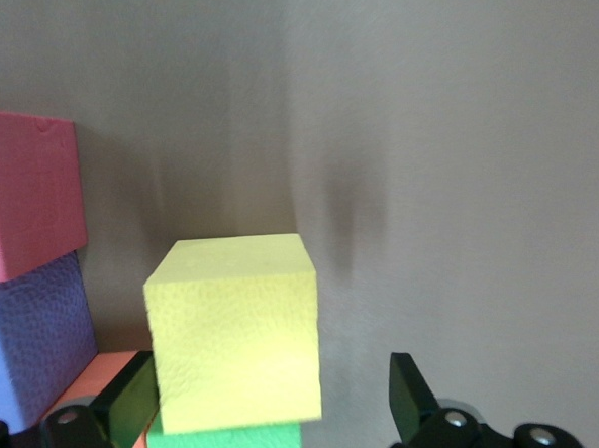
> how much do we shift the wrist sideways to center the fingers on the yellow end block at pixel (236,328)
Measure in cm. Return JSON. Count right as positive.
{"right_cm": -1.1}
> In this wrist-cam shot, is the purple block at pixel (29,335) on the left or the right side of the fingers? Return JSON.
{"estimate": "left"}
